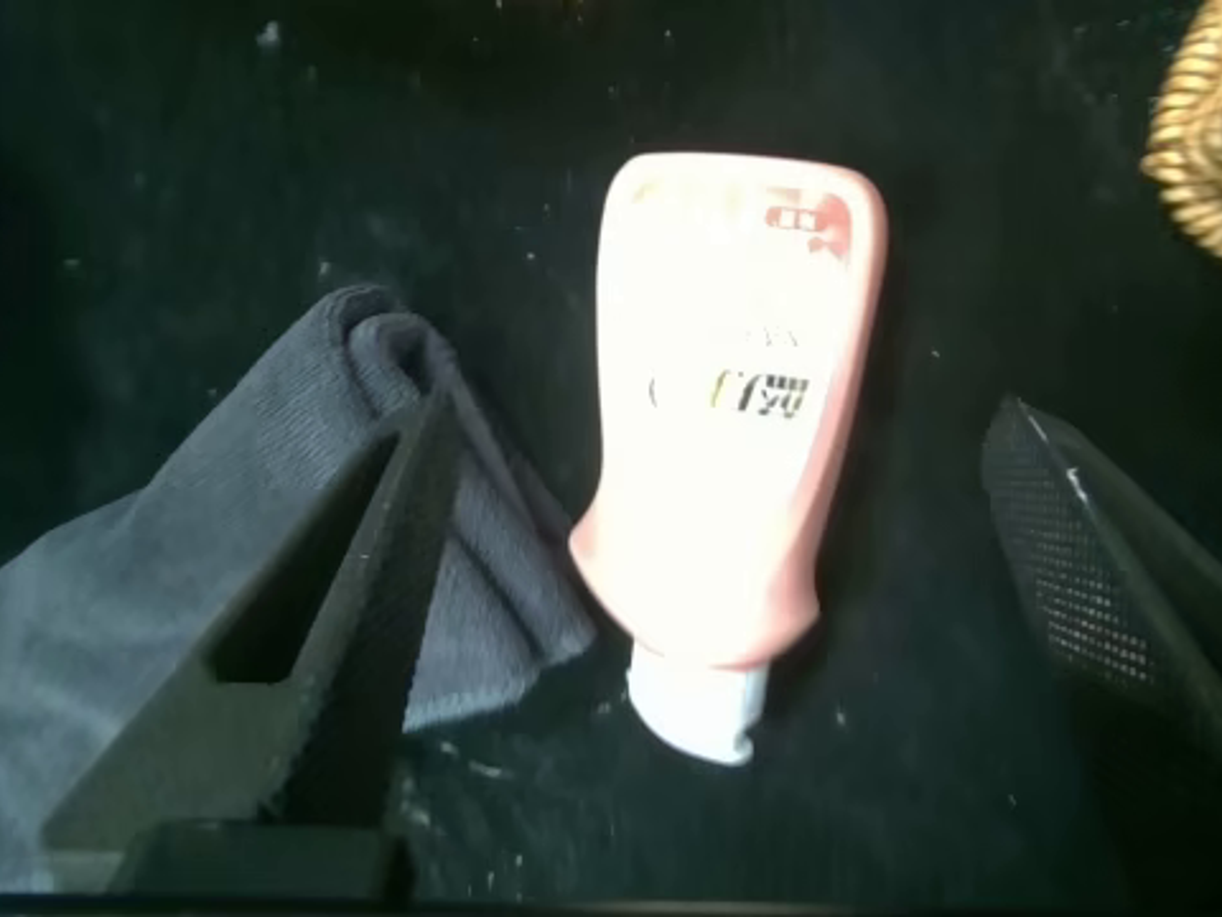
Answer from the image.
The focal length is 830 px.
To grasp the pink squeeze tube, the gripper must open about 4.5 cm.
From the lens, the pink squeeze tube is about 15.4 cm away.
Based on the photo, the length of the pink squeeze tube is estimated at 11.5 cm.
